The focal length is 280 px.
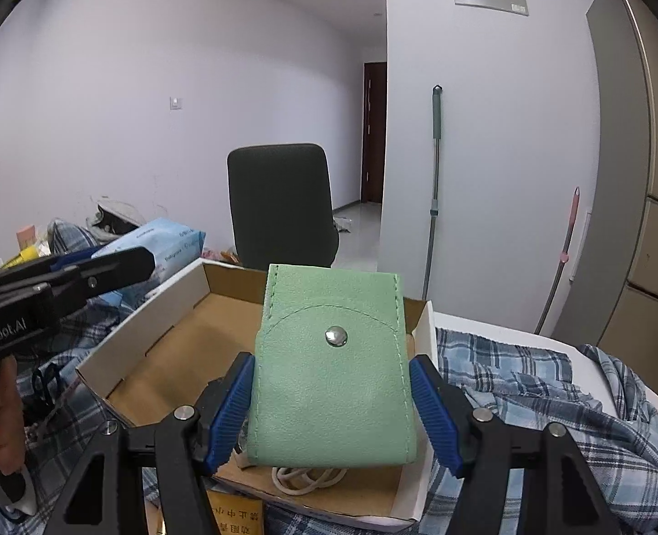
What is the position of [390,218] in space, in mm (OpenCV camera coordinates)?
(285, -228, 1261)

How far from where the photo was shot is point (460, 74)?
2.813 ft

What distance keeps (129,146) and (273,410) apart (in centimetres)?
175.3

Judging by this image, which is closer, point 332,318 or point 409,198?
point 332,318

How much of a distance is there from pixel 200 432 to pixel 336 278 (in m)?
0.10

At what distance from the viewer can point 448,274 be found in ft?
3.96

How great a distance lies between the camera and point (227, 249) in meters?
2.13

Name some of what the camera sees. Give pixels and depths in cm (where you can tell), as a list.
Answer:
- white cable (304, 480)
- wipes pack (163, 248): 15.6 cm
- mint green snap pouch (332, 373): 11.1 cm

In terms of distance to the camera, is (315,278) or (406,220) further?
(406,220)

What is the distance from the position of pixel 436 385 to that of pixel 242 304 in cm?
23.5

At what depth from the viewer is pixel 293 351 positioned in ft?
0.38

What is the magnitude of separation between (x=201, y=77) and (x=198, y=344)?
6.530 feet

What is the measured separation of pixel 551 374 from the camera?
0.19 metres

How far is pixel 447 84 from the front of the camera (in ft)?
2.97

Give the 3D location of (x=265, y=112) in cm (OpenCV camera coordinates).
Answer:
(-54.1, -132.8, 209.2)

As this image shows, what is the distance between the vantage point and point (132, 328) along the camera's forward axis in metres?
0.19

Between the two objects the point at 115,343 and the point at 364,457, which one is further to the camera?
the point at 115,343

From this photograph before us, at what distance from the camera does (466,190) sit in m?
1.04
